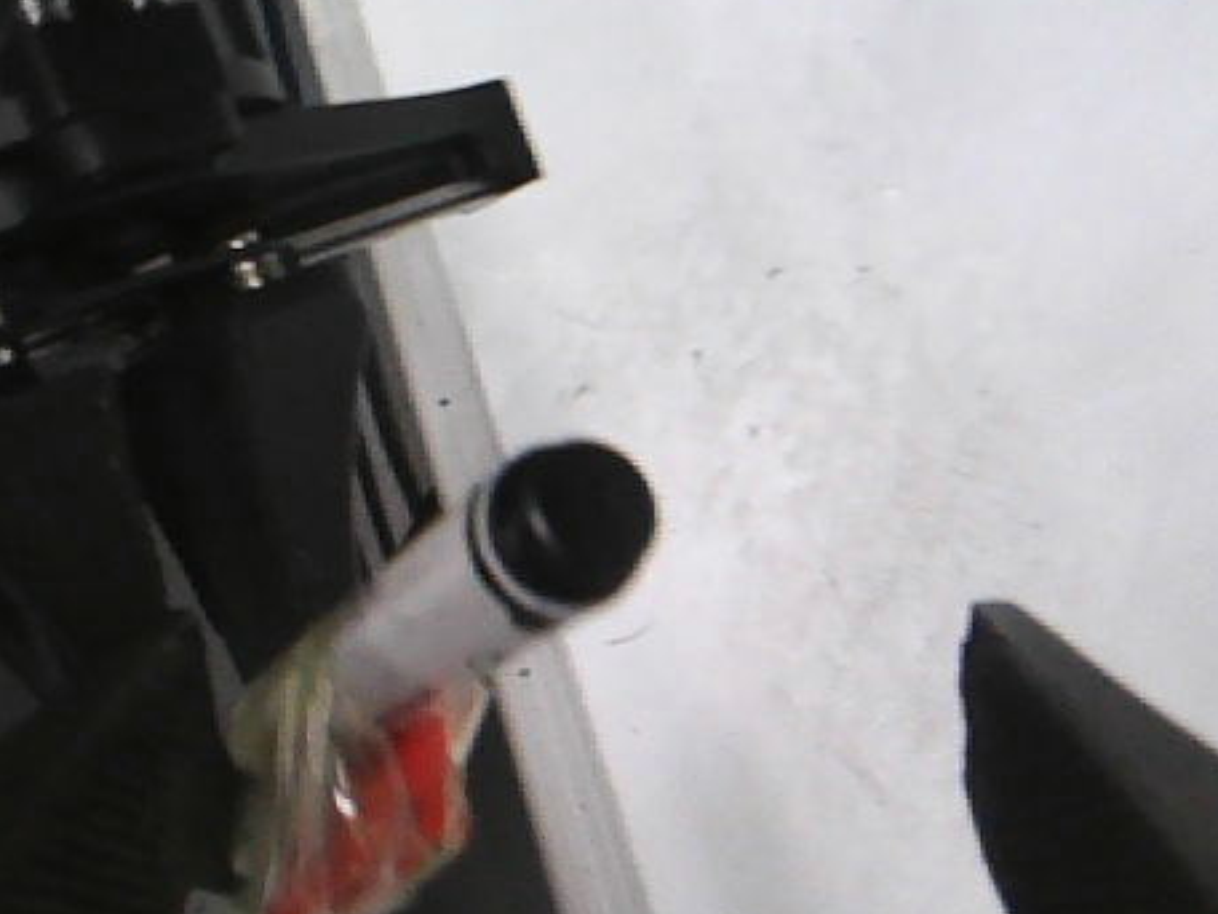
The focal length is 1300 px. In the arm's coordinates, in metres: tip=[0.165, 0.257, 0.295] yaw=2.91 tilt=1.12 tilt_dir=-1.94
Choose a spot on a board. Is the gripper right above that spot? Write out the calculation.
Board: pixel (938, 129)
Where the gripper would land: (608, 696)
Error right in the picture ≈ 0.100 m
Error up in the picture ≈ 0.183 m
Picture right, in the arm's axes = (cos(yaw), sin(yaw)) = (cos(2.91), sin(2.91)) = (-0.973, 0.230)
Picture up, in the arm's axes = (-sin(yaw), cos(yaw)) = (-0.230, -0.973)
Move = error right * picture right + error up * picture up = 0.100 * (-0.973, 0.230) + 0.183 * (-0.230, -0.973) = (-0.139, -0.155) m
Goal = tip + move = (0.165, 0.257) + (-0.139, -0.155) = (0.026, 0.102) m
Length of the move = sqrt((-0.139)^2 + (-0.155)^2) = 0.208 m
Lined up (within 0.02 m)? 0.208 >= 0.02, so no
